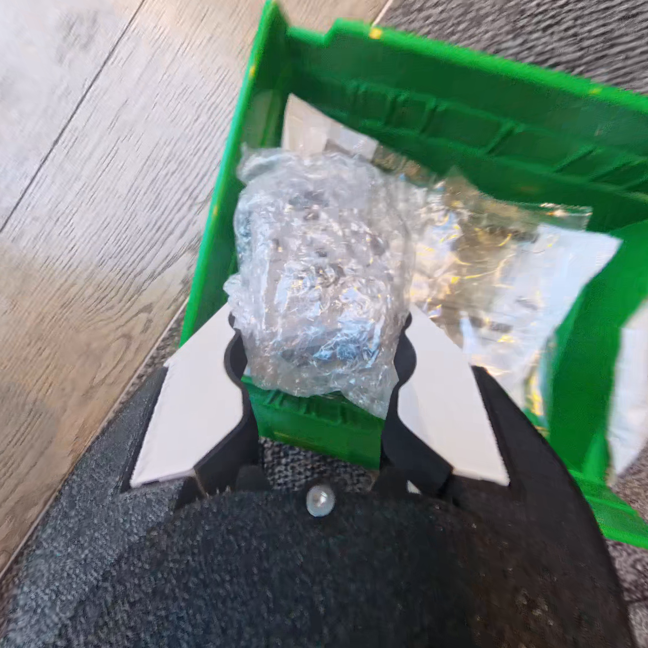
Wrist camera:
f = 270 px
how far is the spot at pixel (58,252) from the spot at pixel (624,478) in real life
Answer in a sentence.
The straight-line distance between the spot at pixel (624,478) and the spot at pixel (58,252) is 54.5cm.
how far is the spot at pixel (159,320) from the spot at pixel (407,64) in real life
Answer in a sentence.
The straight-line distance between the spot at pixel (407,64) and the spot at pixel (159,320) is 25.0cm.
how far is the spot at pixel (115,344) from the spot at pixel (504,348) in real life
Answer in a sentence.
The straight-line distance between the spot at pixel (504,348) and the spot at pixel (115,344) is 31.3cm.
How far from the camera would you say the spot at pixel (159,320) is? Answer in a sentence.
The distance from the camera to the spot at pixel (159,320) is 24.1cm.
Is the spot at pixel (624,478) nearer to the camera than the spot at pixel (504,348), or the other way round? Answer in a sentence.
Checking the spot at pixel (504,348) against the spot at pixel (624,478), the one with less depth is the spot at pixel (504,348).
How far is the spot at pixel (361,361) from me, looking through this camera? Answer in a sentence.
By my estimate, the spot at pixel (361,361) is 11.1cm from the camera.
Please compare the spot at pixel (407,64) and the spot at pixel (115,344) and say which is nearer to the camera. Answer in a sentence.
In this photo, of the spot at pixel (407,64) and the spot at pixel (115,344), the one closer to the camera is the spot at pixel (407,64).
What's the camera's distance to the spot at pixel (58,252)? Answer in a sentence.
Looking through the camera, the spot at pixel (58,252) is about 23.7cm away.
